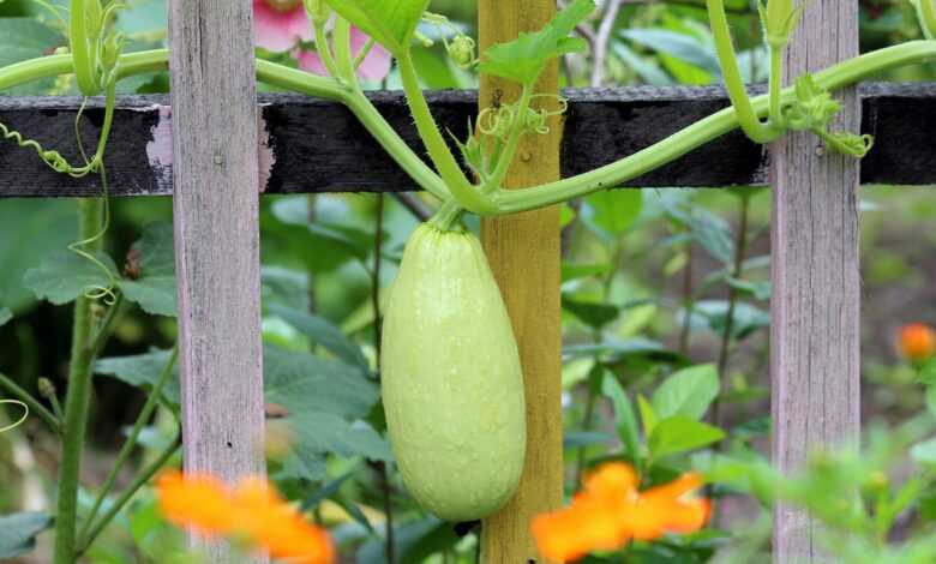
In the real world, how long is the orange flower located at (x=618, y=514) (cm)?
Somewhere around 6.5 centimeters.

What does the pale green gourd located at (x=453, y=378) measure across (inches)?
Something like 2.6 inches.

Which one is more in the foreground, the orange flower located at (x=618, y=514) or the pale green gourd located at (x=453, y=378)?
The nearer one is the orange flower.

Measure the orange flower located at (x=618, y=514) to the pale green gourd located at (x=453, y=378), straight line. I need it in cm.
Best guess: 24.5 centimeters.

